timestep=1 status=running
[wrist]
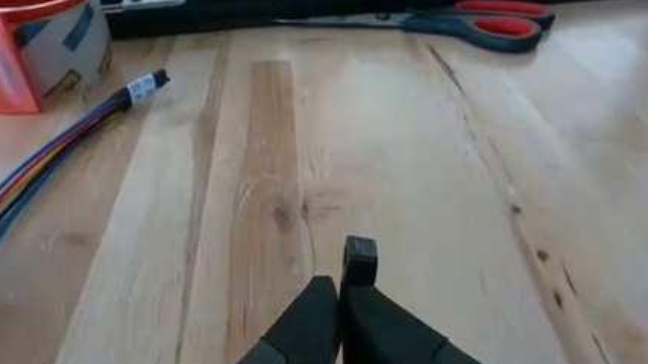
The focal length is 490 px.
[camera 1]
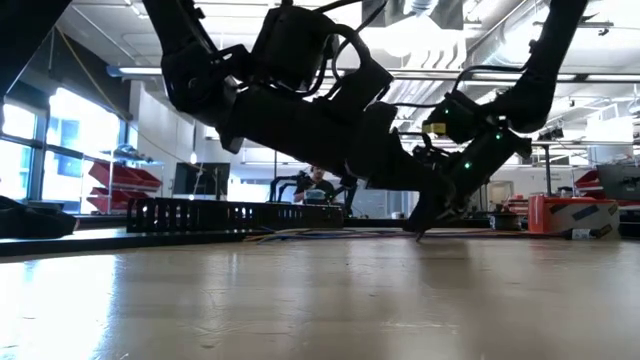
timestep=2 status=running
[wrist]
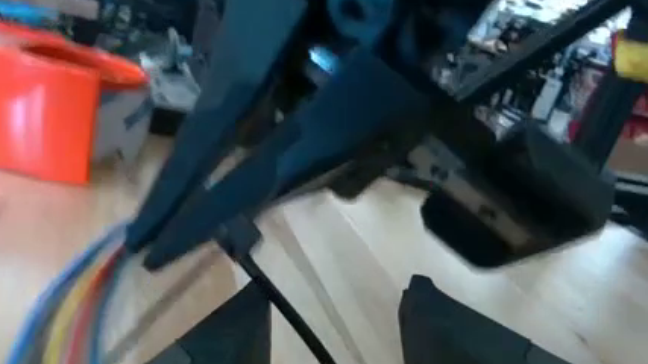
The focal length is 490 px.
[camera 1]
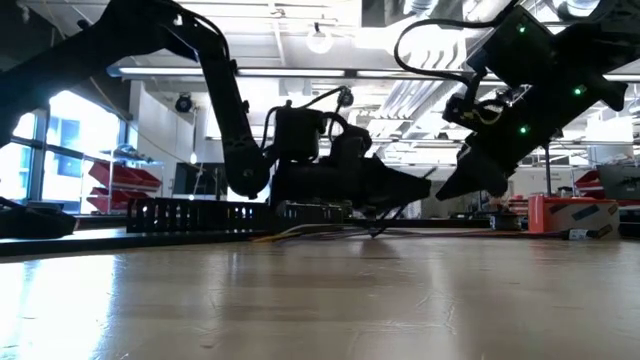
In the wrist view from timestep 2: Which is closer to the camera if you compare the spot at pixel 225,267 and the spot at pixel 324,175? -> The spot at pixel 324,175.
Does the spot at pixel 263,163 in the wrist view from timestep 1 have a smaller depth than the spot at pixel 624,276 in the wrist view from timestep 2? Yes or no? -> Yes.
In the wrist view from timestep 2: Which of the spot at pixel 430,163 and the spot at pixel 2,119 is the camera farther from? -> The spot at pixel 2,119.
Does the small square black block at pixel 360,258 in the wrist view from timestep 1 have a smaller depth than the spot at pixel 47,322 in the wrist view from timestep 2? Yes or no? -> Yes.
